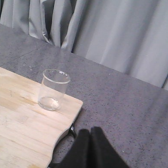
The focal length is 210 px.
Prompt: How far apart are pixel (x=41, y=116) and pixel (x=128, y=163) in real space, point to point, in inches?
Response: 6 inches

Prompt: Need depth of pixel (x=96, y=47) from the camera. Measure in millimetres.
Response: 757 millimetres

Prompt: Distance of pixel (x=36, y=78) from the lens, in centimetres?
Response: 51 centimetres

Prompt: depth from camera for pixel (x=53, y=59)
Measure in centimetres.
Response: 65 centimetres

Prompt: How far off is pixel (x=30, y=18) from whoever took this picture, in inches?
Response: 30 inches

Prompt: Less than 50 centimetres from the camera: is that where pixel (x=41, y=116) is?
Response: yes

